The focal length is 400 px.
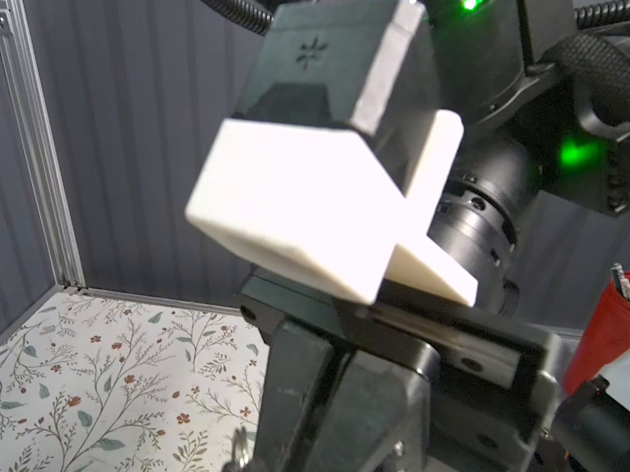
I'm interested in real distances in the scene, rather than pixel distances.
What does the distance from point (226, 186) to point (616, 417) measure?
42.0 cm

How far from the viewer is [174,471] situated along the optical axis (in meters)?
0.415

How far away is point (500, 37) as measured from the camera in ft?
0.473

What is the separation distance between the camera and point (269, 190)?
7.2 centimetres

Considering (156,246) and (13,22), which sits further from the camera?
(156,246)

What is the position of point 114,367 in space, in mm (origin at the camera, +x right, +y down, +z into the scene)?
(-290, 177, 529)

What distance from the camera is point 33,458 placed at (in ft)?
1.303

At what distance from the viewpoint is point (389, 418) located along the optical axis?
11.2 cm

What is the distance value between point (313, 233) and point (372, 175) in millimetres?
14

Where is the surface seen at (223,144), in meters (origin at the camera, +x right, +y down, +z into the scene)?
(-0.019, -0.017, 0.081)

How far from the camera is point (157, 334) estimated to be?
59.8cm

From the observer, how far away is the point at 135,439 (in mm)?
440

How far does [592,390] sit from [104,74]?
2.267ft

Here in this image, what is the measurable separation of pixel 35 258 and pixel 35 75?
11.54 inches

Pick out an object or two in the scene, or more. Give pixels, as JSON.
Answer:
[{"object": "small ring", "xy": [240, 446]}]

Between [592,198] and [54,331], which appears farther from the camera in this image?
[54,331]

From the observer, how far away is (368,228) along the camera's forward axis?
0.253 feet

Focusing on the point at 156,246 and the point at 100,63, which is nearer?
the point at 100,63
